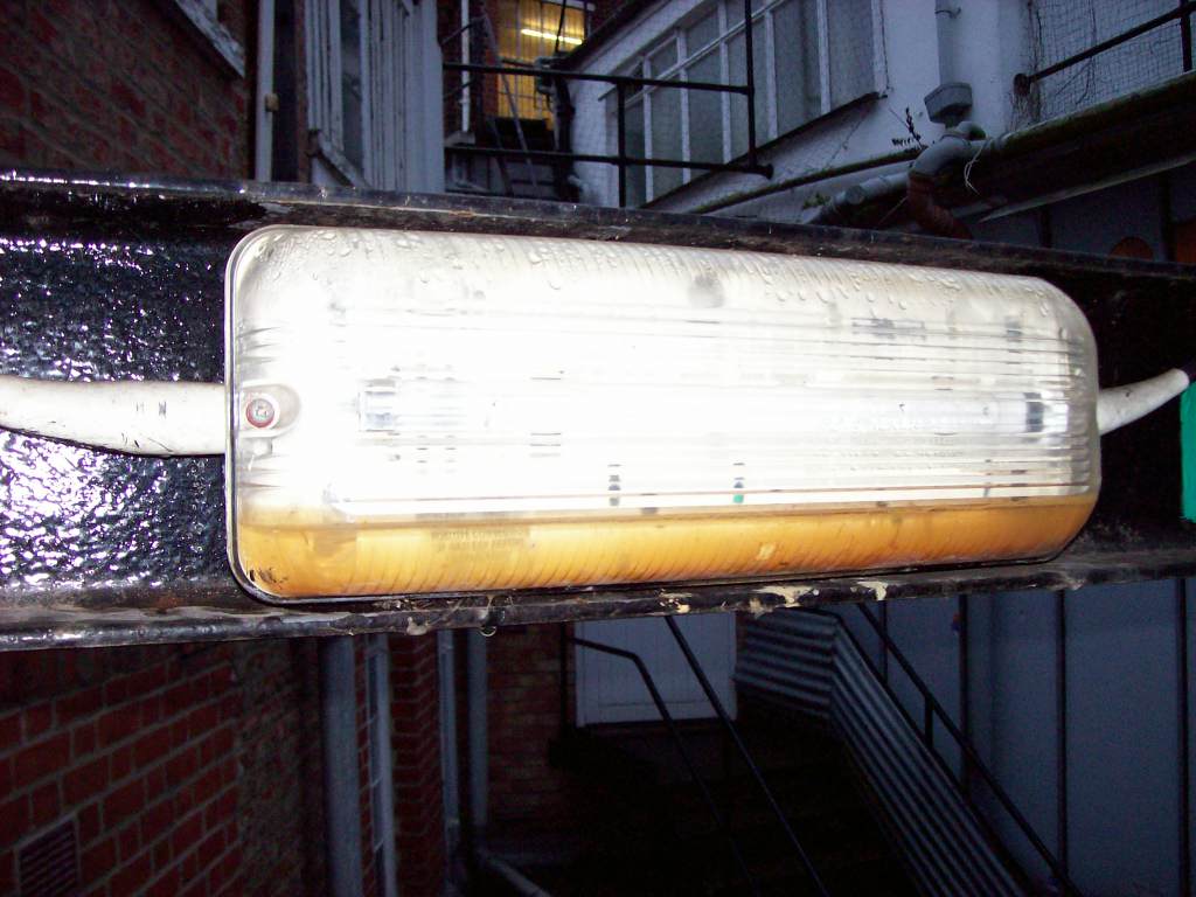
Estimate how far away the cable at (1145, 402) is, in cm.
61.5
